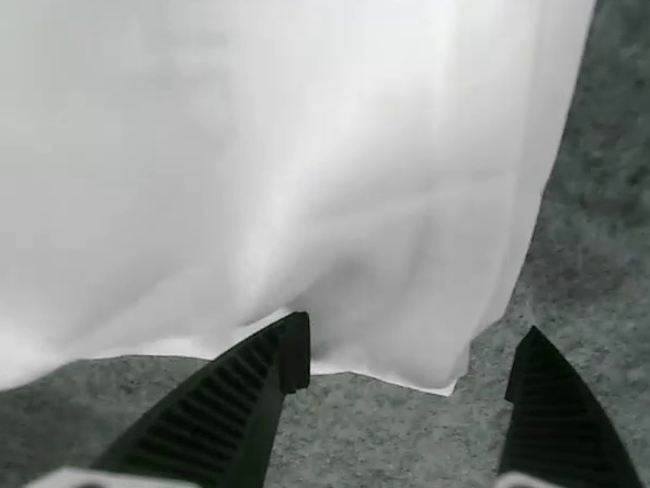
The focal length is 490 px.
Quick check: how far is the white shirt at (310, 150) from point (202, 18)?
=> ~3.4 centimeters.
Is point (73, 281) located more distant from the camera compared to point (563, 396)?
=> Yes.
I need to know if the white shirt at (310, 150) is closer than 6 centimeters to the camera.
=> No.
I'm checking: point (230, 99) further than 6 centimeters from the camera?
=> Yes.
